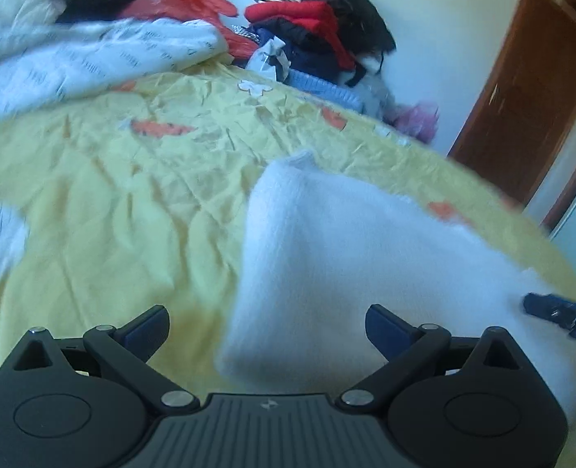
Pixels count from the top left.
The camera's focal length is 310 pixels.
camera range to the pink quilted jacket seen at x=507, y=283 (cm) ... not in frame
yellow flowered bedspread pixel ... x=116, y=216
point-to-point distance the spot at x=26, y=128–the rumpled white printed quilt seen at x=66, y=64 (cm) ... 12.8
